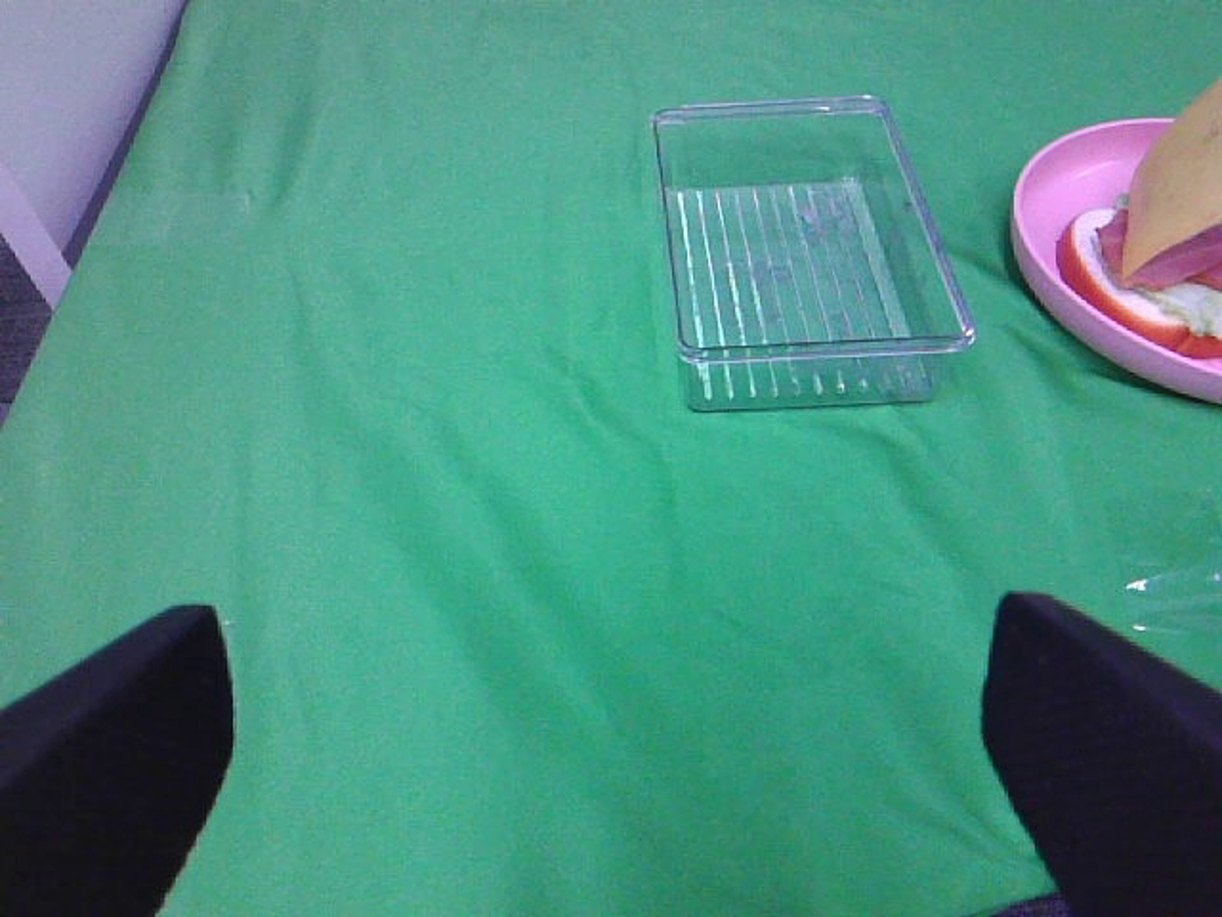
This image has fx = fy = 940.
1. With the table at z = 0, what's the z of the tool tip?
approx. 9.6 inches
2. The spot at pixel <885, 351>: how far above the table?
approx. 1.7 inches
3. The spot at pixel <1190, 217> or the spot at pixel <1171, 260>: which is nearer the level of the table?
the spot at pixel <1171, 260>
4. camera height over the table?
approx. 14.1 inches
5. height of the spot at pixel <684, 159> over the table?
approx. 0.6 inches
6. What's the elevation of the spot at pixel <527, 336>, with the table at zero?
approx. 0.0 inches
